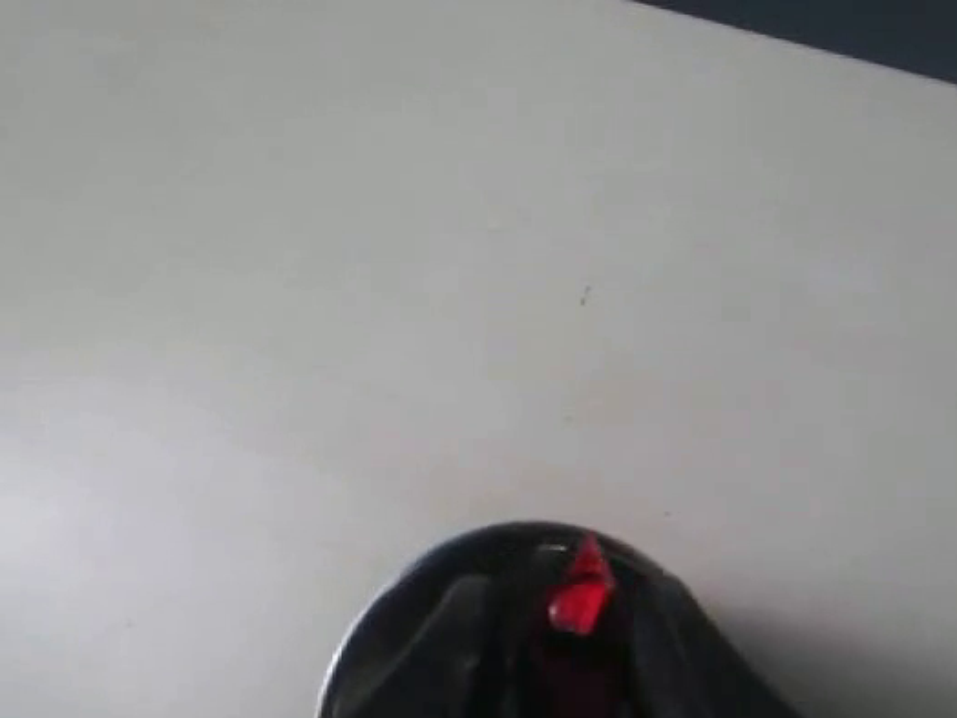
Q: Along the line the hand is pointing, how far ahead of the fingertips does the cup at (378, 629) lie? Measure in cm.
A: 1.9cm.
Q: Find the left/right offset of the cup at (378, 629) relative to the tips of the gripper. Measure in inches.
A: 1.2in left.
